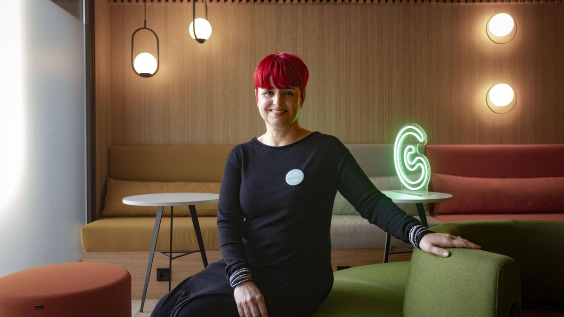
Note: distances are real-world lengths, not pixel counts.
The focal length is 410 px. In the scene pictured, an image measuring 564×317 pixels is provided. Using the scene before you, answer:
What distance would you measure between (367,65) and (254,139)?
10.0 ft

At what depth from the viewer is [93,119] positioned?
374cm

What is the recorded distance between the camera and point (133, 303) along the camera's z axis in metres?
3.06

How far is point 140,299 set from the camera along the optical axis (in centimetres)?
317

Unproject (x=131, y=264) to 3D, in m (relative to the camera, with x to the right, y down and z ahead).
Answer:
(-1.17, 0.82, 3.22)

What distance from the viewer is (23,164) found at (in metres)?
2.76

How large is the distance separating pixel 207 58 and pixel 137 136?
1053 mm

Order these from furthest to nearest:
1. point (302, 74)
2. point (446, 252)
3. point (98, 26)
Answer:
point (98, 26) → point (302, 74) → point (446, 252)

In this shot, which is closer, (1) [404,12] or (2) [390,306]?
(2) [390,306]

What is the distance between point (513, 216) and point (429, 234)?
294 centimetres

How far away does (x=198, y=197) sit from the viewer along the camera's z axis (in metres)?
2.82

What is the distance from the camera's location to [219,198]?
1413mm

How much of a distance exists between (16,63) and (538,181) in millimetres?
4357

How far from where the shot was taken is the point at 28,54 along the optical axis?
2.83 metres

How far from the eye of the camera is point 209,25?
3.90 m

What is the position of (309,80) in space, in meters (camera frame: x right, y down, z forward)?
(0.29, -0.80, 4.24)

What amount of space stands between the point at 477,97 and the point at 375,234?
2.01 m

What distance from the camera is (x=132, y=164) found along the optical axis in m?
3.97

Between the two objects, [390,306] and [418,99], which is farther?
[418,99]

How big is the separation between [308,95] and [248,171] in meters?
2.93

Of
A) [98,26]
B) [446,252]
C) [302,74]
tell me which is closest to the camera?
[446,252]

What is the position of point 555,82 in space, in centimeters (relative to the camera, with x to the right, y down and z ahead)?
(282, -78, 426)

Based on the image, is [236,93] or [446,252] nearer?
[446,252]
